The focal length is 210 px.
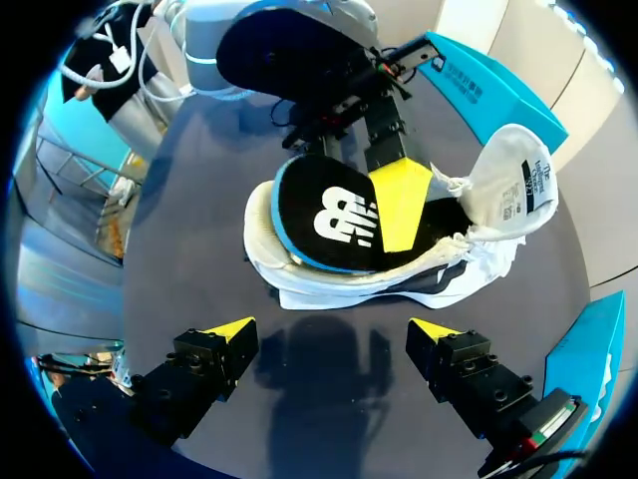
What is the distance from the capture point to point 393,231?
0.297 ft

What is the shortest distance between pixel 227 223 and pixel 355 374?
0.715ft

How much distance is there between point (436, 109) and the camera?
33.1cm

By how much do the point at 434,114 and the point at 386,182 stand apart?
1.231 ft

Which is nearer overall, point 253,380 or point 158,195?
point 253,380

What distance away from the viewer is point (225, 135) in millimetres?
280

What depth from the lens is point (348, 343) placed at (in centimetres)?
18.9

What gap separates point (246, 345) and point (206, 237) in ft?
0.589

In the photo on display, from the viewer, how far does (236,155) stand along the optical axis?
0.263m

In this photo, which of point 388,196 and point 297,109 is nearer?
point 388,196

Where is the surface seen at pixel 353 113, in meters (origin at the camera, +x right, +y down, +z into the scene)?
(0.013, -0.081, 0.110)

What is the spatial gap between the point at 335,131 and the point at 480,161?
0.103 meters

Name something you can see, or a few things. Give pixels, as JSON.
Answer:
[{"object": "black insole", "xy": [328, 225]}]

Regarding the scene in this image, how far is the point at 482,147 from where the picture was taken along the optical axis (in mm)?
301

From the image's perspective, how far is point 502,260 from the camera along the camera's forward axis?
151mm

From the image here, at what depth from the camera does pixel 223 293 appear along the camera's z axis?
0.654ft

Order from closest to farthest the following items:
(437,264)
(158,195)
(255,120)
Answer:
(437,264) < (158,195) < (255,120)

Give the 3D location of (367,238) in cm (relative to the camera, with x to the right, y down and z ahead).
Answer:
(1.8, -0.4, 10.7)
